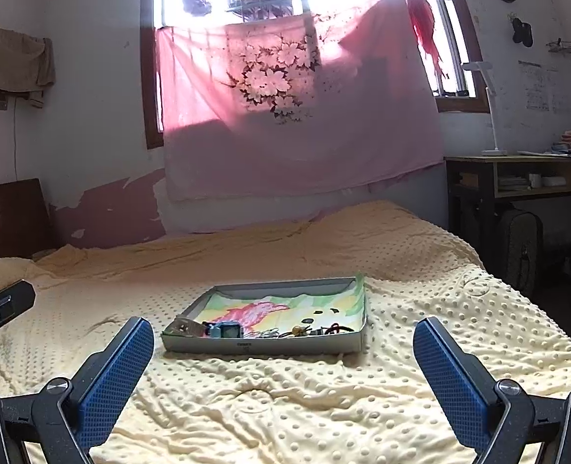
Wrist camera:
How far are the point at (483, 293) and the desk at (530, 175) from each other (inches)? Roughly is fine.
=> My estimate is 36 in.
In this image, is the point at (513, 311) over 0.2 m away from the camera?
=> Yes.
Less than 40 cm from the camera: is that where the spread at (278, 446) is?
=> Yes.
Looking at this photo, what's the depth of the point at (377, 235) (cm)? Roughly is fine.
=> That's 93 cm.
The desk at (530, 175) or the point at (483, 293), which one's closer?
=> It's the point at (483, 293).
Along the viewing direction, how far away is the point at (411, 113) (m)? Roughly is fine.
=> It's roughly 1.23 m from the lens.
